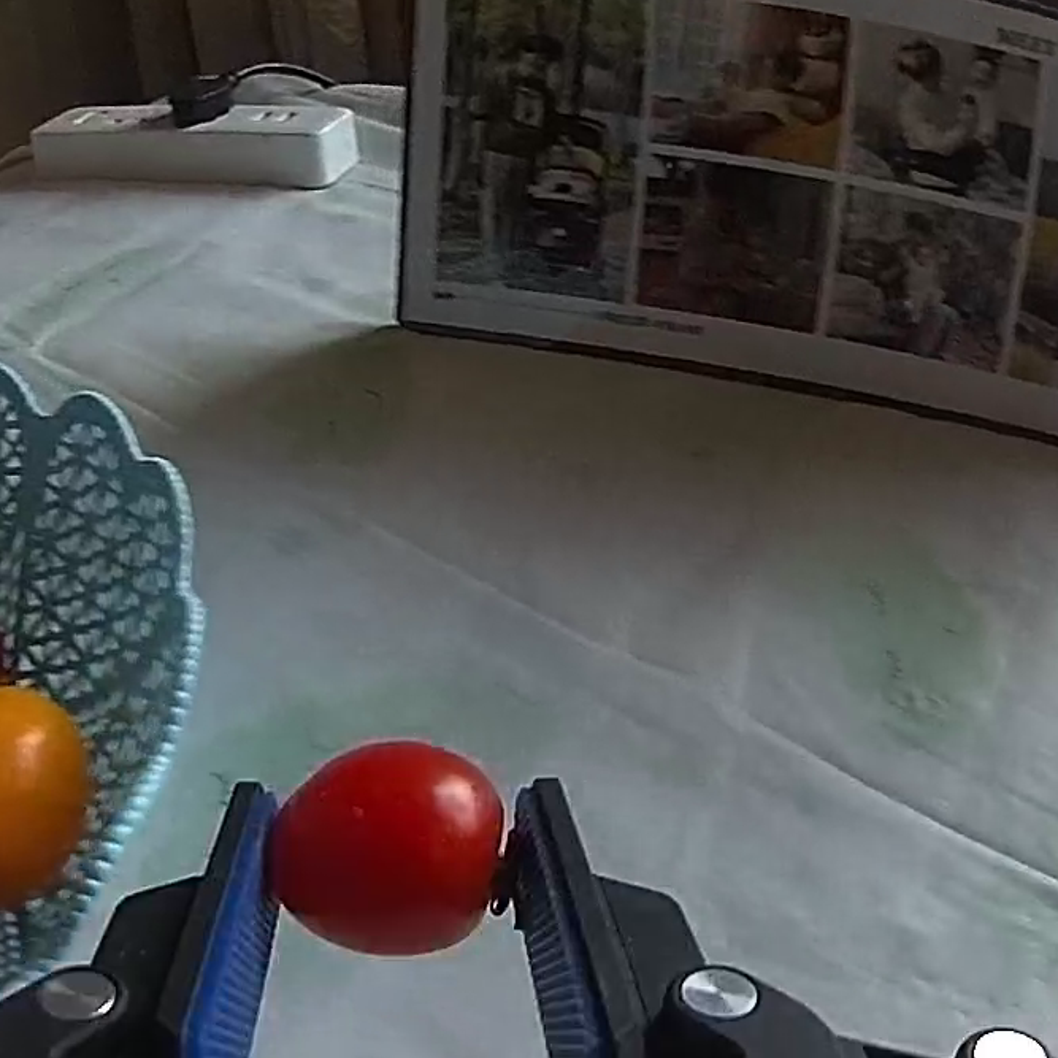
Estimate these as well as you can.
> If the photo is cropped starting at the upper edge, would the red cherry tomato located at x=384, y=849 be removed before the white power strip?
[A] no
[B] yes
[A] no
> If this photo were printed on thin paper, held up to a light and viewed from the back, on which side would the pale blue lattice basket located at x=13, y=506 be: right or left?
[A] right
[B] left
[A] right
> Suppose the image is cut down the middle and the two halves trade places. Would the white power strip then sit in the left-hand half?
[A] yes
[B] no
[B] no
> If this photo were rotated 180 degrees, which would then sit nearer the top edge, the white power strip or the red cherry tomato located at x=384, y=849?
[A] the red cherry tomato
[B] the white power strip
[A] the red cherry tomato
